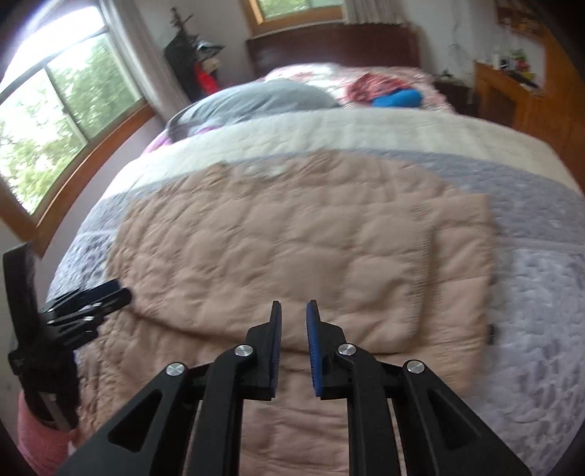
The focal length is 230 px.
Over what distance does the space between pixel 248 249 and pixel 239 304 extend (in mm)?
55

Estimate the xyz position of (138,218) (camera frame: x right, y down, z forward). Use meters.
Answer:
(-0.276, -0.057, 0.329)

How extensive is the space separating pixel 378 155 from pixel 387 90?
3.741 ft

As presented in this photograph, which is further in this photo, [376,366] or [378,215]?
[378,215]

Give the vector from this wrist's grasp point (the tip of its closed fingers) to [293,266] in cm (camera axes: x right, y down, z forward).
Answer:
(-0.1, -2.2, 6.9)

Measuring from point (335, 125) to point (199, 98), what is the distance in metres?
1.995

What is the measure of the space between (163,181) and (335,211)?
0.427 m

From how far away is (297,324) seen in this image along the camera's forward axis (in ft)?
0.570

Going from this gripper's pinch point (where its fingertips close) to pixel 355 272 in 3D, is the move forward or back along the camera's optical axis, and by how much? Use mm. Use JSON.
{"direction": "forward", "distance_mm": 53}

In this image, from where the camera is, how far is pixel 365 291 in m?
0.173

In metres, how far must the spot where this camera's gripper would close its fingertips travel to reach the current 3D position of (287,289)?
0.061

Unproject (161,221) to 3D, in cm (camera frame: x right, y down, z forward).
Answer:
(-20.1, -4.3, 29.6)

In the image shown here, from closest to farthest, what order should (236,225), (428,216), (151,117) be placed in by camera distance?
(428,216) → (236,225) → (151,117)

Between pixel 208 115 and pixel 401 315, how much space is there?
3.138 feet

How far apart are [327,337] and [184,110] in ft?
3.680

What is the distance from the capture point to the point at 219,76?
190.9 cm

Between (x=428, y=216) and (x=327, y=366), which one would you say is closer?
(x=327, y=366)

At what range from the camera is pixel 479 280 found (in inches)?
5.46

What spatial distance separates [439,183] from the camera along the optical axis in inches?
8.88

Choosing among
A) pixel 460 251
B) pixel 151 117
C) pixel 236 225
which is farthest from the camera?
pixel 151 117

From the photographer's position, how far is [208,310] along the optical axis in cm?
20.2

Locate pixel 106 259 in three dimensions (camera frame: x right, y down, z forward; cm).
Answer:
(-39.8, 1.9, 35.3)

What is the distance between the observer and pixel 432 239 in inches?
6.75

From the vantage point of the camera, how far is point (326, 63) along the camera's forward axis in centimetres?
164.4

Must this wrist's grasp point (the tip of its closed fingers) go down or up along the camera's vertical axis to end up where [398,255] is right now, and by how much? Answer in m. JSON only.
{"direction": "up", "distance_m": 0.032}

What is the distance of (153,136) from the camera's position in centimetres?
138.2

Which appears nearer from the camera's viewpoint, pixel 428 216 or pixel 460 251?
pixel 460 251
